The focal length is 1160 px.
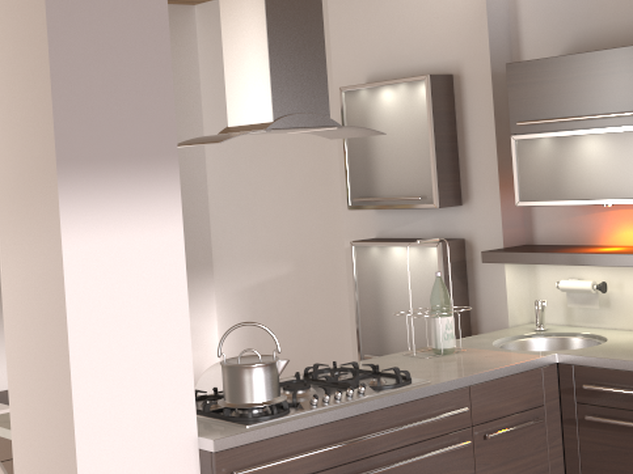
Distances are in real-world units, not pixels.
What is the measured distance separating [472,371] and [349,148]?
1700 mm

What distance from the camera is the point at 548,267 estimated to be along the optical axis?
514cm

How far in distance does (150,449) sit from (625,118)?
220 centimetres

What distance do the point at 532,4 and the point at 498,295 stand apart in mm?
1291

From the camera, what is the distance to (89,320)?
3246 mm

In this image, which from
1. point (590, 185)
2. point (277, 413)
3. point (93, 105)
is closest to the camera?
point (93, 105)

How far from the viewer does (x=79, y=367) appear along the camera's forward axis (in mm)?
3227

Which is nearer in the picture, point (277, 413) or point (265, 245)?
point (277, 413)

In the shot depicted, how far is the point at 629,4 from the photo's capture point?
4.68m

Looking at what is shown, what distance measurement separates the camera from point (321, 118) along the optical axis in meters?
3.88

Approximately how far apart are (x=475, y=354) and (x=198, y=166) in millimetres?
2934

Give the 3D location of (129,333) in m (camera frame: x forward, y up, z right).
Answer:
(3.33, -0.27, -0.53)

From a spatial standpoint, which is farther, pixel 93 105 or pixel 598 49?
pixel 598 49

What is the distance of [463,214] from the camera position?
5.29 m

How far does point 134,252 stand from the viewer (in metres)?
3.34

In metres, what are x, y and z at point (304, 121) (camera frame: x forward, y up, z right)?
(3.83, 0.38, -0.04)

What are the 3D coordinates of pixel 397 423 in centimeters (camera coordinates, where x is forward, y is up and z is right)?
(391, -62, 27)

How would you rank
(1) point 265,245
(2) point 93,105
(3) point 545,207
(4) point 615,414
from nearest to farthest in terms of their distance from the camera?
1. (2) point 93,105
2. (4) point 615,414
3. (3) point 545,207
4. (1) point 265,245

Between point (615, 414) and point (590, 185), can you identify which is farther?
point (590, 185)

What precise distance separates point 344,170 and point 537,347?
57.9 inches

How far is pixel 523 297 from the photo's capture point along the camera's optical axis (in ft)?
17.1

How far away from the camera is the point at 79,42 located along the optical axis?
321 cm

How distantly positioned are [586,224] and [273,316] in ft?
7.47
